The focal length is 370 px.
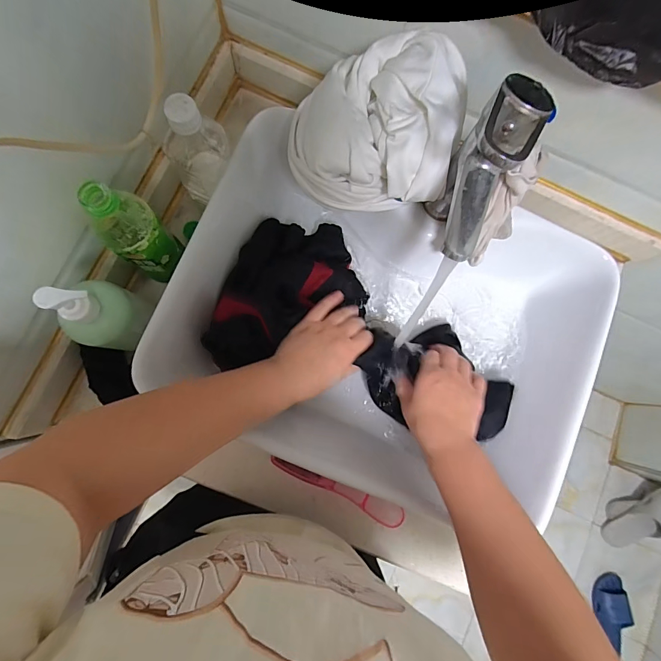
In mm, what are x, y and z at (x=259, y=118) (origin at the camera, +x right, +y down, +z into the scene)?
(-79, -238, 415)

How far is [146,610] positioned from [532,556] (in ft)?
0.98

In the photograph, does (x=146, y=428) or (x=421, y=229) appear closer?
(x=146, y=428)

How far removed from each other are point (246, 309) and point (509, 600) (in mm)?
357

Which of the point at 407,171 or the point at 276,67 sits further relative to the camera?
the point at 276,67

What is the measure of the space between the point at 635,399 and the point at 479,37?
4.609 feet

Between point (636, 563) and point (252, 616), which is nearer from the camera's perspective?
point (252, 616)

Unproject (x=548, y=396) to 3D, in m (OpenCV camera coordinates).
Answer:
(0.265, 0.080, 0.450)

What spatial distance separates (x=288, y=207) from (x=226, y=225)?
0.11 metres

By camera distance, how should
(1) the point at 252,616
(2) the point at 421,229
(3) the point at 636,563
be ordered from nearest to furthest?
1. (1) the point at 252,616
2. (2) the point at 421,229
3. (3) the point at 636,563

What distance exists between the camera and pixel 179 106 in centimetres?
34.1

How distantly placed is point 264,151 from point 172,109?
12.2 centimetres

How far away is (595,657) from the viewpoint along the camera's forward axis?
0.26 metres

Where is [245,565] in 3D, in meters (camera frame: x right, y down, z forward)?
(-0.044, 0.121, 0.191)

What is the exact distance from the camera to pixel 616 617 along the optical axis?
4.013 feet

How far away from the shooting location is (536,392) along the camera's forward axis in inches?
18.28

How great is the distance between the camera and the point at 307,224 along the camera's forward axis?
523 mm

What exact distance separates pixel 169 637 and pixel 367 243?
45.7 cm

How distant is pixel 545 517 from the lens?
16.05 inches

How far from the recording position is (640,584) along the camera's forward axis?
127.6 cm

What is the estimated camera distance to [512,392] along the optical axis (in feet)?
1.61

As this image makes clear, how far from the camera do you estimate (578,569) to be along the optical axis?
1319 millimetres

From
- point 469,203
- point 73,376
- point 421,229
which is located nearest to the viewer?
point 469,203
